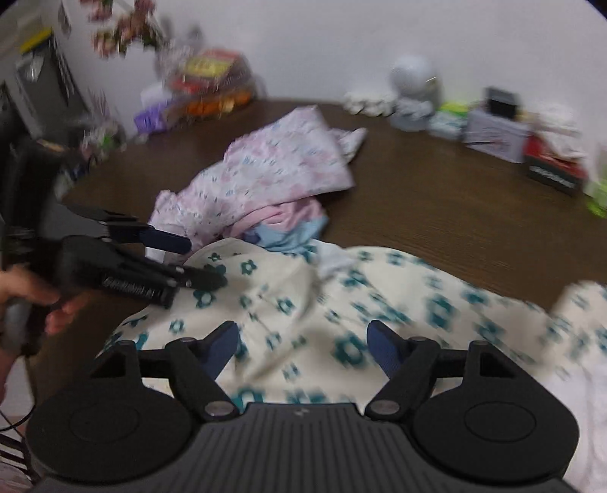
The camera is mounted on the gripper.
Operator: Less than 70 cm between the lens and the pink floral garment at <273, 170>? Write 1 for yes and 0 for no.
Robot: 1
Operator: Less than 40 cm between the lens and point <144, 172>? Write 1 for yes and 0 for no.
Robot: 0
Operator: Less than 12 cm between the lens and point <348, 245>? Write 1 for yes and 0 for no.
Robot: 0
